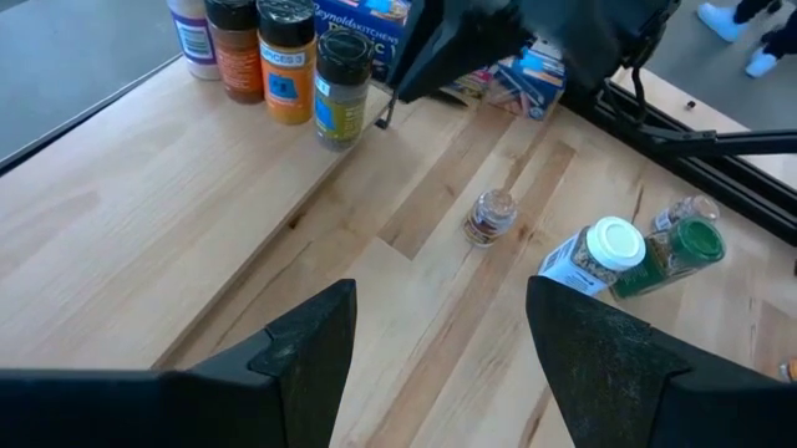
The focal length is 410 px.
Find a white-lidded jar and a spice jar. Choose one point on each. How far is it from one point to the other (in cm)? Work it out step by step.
White-lidded jar: pixel (201, 37), depth ≈ 35.3 cm
Spice jar: pixel (602, 250), depth ≈ 32.8 cm
Difference across the image ≈ 38.9 cm
Depth difference = 35.3 − 32.8 = 2.5 cm
Distance = √(difference across the image² + depth difference²) = √(38.9² + 2.5²) = 39.0 cm
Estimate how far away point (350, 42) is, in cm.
31.0
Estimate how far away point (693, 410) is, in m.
0.052
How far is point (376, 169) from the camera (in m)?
0.445
